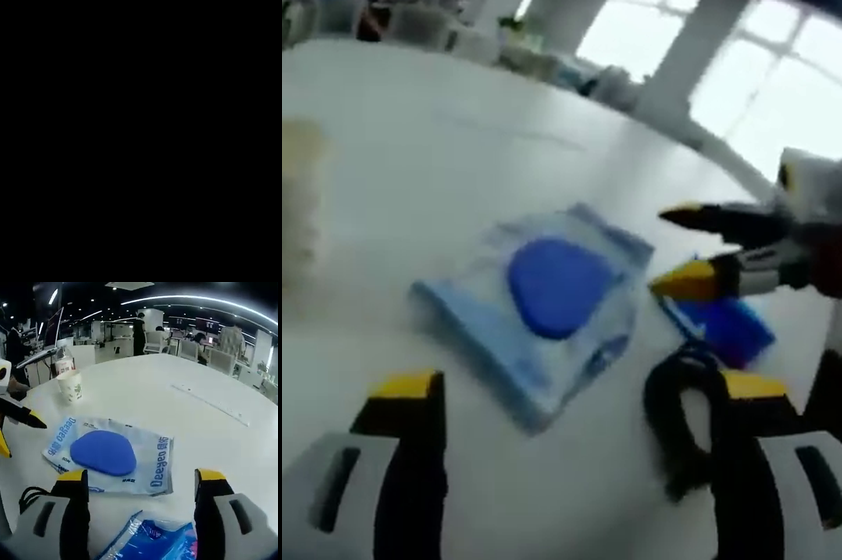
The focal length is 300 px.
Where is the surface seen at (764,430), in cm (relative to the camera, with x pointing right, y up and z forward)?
(6.0, -4.7, 6.5)

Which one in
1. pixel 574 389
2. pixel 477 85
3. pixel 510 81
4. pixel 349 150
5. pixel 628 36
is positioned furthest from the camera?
pixel 628 36

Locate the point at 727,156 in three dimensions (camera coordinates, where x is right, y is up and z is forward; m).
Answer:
(1.467, 1.070, 2.151)

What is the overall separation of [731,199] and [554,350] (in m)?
1.07

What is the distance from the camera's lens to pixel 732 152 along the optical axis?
82.70 inches

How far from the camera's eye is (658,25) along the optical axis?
2457 millimetres

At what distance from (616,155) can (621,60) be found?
359.4cm

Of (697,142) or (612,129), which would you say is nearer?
(612,129)

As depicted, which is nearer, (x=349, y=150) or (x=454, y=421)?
(x=454, y=421)

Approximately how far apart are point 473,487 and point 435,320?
0.10 m

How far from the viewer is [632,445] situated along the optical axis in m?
0.17

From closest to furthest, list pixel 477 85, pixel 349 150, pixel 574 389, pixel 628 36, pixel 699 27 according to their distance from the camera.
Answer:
pixel 574 389 < pixel 349 150 < pixel 477 85 < pixel 699 27 < pixel 628 36

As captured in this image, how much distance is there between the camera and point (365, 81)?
340 mm

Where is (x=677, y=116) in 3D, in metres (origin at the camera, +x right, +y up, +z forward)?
(0.723, 1.018, 1.543)

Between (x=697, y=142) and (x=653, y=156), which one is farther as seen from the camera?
(x=697, y=142)

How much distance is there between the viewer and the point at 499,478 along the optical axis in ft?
0.40

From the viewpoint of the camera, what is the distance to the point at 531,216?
0.860 feet

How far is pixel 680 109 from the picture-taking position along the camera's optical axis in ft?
5.04

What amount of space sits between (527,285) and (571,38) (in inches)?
201.94

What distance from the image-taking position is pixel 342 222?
0.17 metres

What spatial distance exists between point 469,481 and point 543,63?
340.7 centimetres

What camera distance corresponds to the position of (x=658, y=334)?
0.835 ft

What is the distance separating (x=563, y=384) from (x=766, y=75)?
9.722 feet
